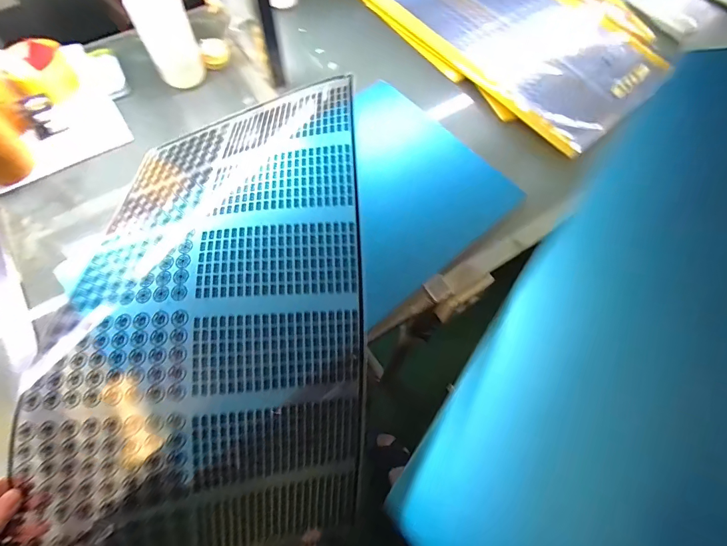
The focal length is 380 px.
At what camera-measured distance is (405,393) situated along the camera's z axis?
3.891 ft

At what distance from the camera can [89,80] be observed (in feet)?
2.200

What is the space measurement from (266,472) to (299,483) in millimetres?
49

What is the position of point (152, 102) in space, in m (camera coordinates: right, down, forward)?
(-0.381, -0.307, 0.678)

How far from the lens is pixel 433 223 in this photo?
0.640 metres

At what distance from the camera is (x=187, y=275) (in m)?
0.410

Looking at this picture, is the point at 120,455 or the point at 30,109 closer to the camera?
the point at 120,455

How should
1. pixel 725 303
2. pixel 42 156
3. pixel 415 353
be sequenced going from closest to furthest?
pixel 725 303 < pixel 42 156 < pixel 415 353

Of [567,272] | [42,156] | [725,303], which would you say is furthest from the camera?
[42,156]

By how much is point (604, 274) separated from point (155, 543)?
636 millimetres

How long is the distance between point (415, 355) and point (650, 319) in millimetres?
749

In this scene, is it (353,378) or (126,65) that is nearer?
(353,378)

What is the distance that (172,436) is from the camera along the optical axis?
1.233ft

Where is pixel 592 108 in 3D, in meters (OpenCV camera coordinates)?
(0.432, -0.309, 0.710)

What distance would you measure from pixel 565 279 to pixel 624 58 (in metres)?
0.523

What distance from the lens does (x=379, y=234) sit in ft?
2.040

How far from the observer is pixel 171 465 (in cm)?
37.6

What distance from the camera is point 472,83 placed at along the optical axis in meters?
0.738

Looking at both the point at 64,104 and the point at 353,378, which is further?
the point at 64,104

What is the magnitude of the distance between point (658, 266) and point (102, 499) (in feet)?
2.244

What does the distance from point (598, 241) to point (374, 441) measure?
36.11 inches

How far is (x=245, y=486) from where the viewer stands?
0.403 m

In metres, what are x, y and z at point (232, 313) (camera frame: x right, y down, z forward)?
(-0.139, 0.043, 0.397)
